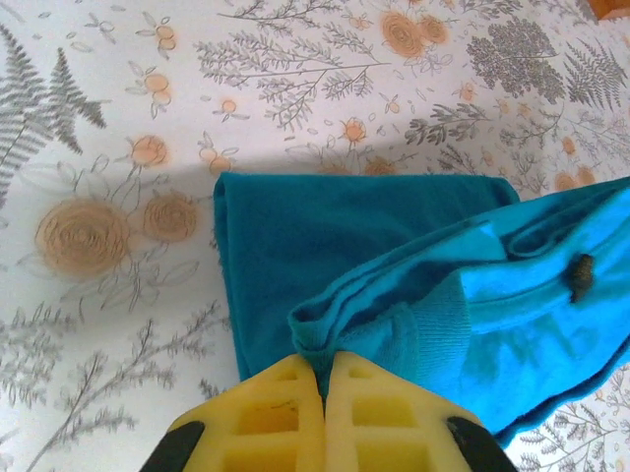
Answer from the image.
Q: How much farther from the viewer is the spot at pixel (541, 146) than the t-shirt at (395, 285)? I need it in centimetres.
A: Approx. 24.9 cm
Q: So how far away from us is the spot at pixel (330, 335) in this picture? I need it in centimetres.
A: Approx. 9.6 cm
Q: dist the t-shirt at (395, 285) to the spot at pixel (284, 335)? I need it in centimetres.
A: Approx. 8.1 cm
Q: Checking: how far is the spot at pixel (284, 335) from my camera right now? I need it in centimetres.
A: Approx. 18.6 cm
